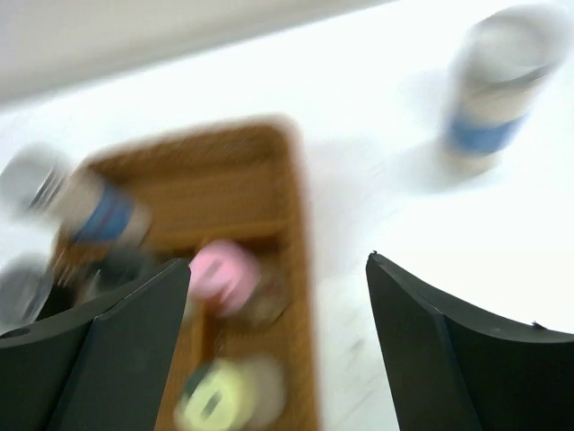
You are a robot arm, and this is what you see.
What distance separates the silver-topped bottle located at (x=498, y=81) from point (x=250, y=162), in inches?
10.6 inches
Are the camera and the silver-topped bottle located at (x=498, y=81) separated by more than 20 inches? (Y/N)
N
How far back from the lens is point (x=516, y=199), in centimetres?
34.4 centimetres
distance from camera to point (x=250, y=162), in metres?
0.429 metres
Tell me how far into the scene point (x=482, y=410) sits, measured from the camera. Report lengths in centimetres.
6.5 centimetres
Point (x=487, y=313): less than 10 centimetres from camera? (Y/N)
Y
